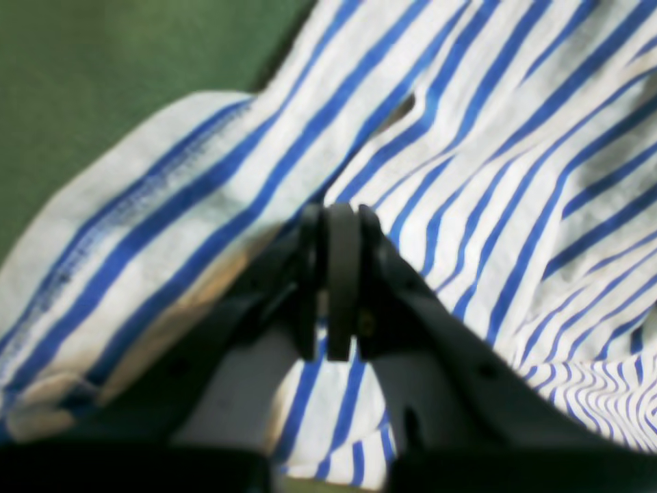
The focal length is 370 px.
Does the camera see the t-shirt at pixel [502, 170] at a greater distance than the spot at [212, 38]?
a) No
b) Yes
b)
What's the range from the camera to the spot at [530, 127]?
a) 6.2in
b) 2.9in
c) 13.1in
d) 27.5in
a)
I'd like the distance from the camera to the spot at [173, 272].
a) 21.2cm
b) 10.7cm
b)
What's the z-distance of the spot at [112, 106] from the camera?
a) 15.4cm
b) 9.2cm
b)
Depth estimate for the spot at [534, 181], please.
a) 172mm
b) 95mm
a)
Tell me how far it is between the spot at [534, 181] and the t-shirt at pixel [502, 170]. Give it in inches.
0.9in.
